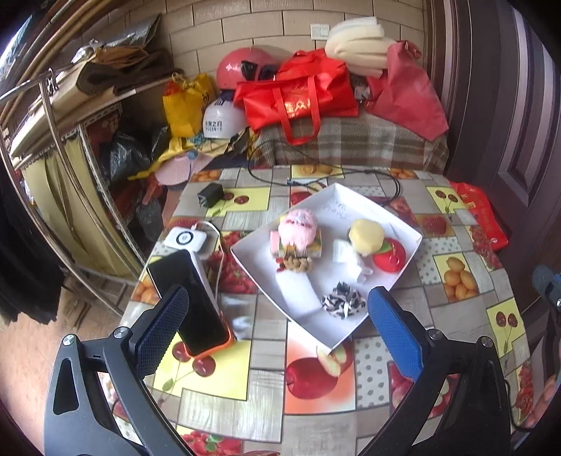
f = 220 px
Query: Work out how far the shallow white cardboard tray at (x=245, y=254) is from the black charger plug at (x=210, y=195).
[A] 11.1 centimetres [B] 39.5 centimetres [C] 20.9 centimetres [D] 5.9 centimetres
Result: [C] 20.9 centimetres
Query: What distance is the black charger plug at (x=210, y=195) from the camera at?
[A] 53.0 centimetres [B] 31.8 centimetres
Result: [A] 53.0 centimetres
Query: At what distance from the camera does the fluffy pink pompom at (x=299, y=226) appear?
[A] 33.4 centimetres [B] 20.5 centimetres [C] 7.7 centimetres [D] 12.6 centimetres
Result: [A] 33.4 centimetres
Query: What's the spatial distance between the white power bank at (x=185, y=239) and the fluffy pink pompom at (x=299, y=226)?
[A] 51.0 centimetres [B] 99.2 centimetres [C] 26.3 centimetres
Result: [C] 26.3 centimetres
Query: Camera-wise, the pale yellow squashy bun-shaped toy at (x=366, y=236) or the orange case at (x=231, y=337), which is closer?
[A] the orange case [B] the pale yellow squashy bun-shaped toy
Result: [A] the orange case
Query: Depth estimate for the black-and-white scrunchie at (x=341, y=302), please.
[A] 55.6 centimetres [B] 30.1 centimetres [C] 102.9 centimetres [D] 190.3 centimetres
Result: [B] 30.1 centimetres
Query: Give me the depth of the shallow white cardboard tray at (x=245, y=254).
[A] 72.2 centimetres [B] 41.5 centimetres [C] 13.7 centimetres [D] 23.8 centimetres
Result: [B] 41.5 centimetres
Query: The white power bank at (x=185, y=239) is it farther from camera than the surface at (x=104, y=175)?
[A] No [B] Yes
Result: [A] No
